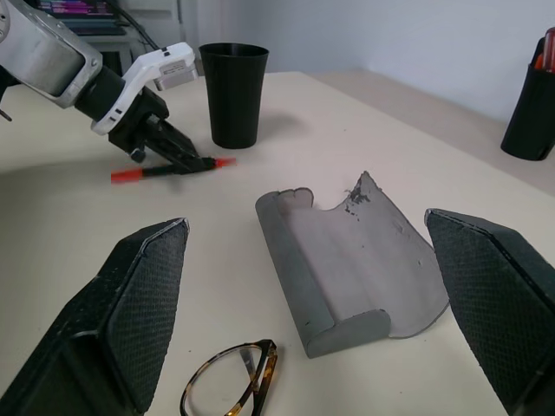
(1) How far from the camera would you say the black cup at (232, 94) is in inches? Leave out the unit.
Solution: 16
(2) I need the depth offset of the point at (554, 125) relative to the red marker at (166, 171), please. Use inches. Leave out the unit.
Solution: 3
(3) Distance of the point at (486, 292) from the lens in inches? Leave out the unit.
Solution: 3
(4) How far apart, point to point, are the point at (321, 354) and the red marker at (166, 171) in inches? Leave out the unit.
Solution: 10
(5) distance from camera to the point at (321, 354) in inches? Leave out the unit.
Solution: 8
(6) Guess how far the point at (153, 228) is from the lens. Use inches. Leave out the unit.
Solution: 3
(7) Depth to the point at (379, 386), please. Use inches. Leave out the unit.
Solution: 8
